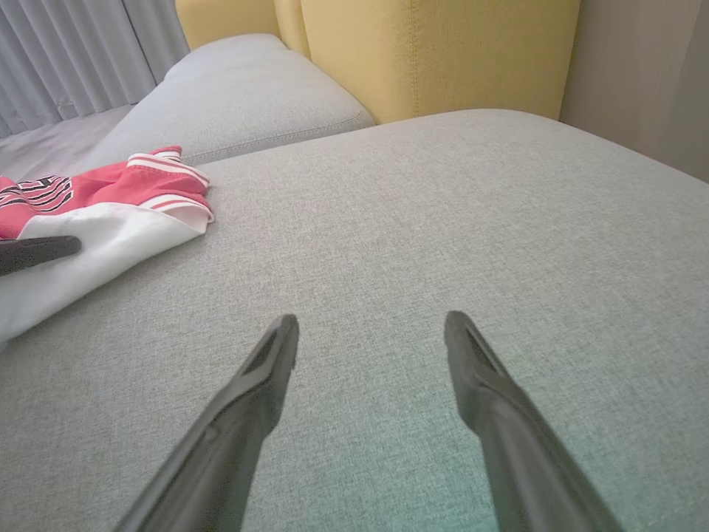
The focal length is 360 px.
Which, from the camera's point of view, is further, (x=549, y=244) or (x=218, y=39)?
(x=218, y=39)

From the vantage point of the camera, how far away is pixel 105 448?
161 mm

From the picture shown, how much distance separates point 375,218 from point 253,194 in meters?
0.121

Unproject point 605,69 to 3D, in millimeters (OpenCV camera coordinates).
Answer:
(399, -312, 579)

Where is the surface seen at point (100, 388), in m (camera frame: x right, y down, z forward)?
(-0.131, 0.063, 0.185)

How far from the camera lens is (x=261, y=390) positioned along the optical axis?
0.268 ft

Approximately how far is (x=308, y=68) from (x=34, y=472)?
1.080 metres

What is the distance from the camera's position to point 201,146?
64.3cm

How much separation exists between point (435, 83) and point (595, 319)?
1.710 ft

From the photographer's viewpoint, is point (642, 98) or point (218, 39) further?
point (218, 39)

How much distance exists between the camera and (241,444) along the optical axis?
0.072 meters

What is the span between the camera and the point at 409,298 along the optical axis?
206 millimetres

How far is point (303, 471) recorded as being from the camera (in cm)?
14.6

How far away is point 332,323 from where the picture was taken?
0.653 feet

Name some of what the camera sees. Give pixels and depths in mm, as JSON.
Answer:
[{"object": "yellow backrest", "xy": [425, 60], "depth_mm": 579}]

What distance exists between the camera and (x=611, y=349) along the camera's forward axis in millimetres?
167

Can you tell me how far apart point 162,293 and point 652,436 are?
26.7 cm

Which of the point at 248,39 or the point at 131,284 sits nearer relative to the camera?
the point at 131,284
